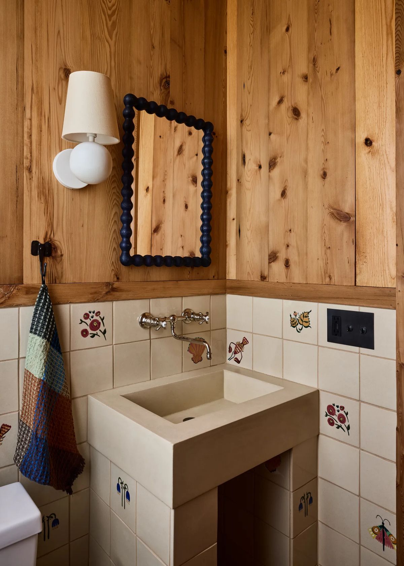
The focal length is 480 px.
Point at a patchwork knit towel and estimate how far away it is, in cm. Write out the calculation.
Position in the image: (46, 407)
Edge pixels: (41, 286), (55, 488)
Apparent span = √((55 − 41)² + (488 − 286)²) = 202 px
True span ≈ 56.5 cm
Distance from the camera = focal length × true span ÷ apparent span = 480 × 56.5 ÷ 202 = 134.3 cm
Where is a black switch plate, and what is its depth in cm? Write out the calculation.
Position in the image: (350, 327)
Edge pixels: (327, 320), (374, 335)
Apparent span = √((374 − 327)² + (335 − 320)²) = 49 px
True span ≈ 14.9 cm
Distance from the camera = focal length × true span ÷ apparent span = 480 × 14.9 ÷ 49 = 146.0 cm
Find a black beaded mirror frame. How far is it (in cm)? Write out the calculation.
Position in the image: (129, 180)
Edge pixels: (153, 100), (170, 265)
Apparent span = √((170 − 153)² + (265 − 100)²) = 166 px
True span ≈ 55.4 cm
Distance from the camera = focal length × true span ÷ apparent span = 480 × 55.4 ÷ 166 = 160.2 cm
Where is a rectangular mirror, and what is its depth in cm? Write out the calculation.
Position in the image: (164, 186)
Edge pixels: (161, 104), (170, 266)
Apparent span = √((170 − 161)² + (266 − 104)²) = 162 px
True span ≈ 55.5 cm
Distance from the camera = focal length × true span ÷ apparent span = 480 × 55.5 ÷ 162 = 164.4 cm
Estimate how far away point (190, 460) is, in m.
1.184
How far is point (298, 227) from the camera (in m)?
1.586
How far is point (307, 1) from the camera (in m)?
1.543
